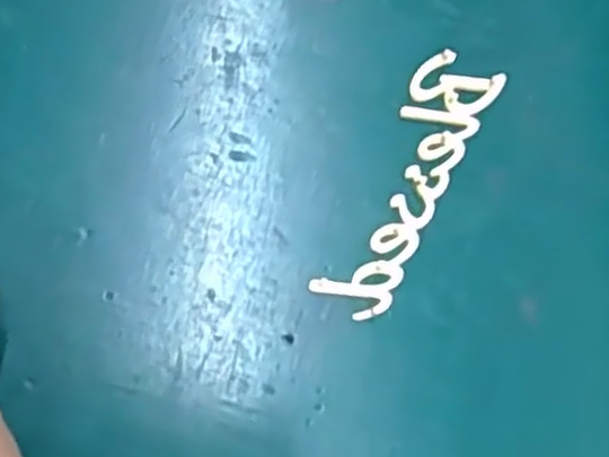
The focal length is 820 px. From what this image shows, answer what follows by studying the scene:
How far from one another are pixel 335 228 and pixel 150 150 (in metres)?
0.04

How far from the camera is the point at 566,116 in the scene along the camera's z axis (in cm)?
19.8

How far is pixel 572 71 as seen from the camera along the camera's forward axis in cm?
20.2

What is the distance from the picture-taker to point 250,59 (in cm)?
18.9

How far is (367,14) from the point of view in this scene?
7.74 inches

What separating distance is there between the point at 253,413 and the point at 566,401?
0.06 m

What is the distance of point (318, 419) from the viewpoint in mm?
171

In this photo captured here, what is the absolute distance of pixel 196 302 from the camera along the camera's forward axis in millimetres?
174

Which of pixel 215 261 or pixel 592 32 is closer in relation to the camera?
pixel 215 261

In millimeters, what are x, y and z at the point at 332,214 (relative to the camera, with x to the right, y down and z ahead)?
(6, -3, 182)

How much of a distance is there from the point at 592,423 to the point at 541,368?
14 mm

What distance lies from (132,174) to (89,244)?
0.02m

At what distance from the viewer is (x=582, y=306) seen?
18.6cm

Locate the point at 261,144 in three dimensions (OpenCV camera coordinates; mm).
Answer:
(-10, -19, 184)

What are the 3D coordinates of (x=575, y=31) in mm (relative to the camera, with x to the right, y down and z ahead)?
(65, -48, 205)

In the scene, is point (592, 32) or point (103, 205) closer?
point (103, 205)

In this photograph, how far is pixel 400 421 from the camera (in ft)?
0.57

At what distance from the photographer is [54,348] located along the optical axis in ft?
0.55

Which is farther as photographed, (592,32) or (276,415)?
(592,32)

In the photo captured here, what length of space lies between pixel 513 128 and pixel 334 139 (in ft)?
0.14

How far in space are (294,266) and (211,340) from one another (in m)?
0.02
